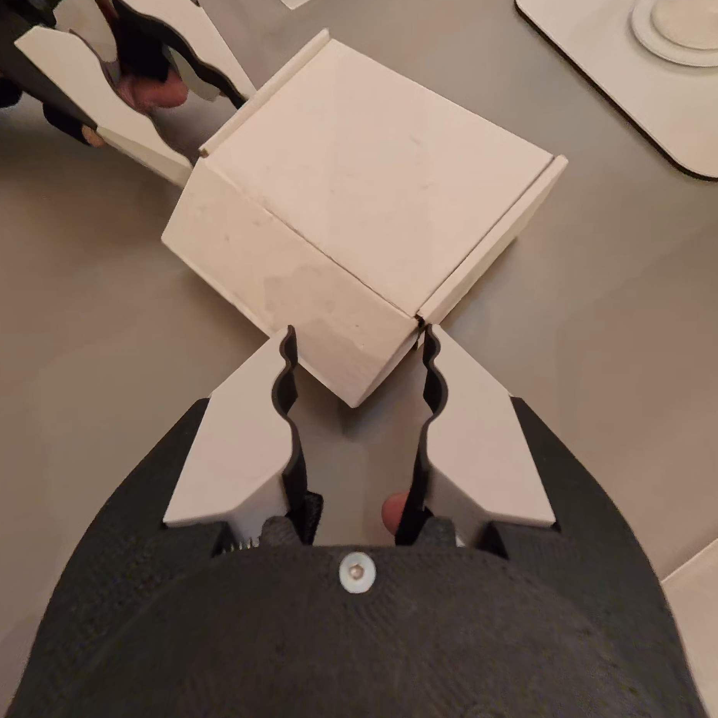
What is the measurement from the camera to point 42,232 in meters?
0.23

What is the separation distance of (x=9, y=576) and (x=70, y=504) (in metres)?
0.04

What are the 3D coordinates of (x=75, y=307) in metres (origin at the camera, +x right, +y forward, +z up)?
(-0.193, 0.213, 0.036)

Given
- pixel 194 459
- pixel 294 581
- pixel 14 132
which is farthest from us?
pixel 14 132

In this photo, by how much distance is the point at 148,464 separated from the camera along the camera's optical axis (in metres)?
0.07

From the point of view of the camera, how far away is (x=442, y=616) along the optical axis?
0.04 metres

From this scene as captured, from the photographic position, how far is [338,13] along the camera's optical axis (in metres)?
0.26

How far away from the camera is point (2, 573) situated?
0.568 feet

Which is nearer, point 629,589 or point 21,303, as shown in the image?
point 629,589

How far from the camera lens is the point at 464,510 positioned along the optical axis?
0.07m

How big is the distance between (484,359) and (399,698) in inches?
6.35

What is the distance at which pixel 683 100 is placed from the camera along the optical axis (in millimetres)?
204

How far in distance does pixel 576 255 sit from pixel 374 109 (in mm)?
145

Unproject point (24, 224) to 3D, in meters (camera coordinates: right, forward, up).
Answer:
(-0.251, 0.235, 0.101)

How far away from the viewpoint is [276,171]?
0.16m

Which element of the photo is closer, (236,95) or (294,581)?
(294,581)

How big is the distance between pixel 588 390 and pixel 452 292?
0.10 metres

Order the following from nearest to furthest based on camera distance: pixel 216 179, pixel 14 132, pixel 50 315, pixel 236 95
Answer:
pixel 216 179 < pixel 236 95 < pixel 50 315 < pixel 14 132

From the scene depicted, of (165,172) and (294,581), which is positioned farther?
(165,172)

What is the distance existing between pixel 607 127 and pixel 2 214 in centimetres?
44.5

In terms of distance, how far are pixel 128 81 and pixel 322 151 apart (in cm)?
15.7

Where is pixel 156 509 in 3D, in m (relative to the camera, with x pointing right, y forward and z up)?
(-0.040, 0.062, -0.030)

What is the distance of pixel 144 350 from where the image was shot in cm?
20.0
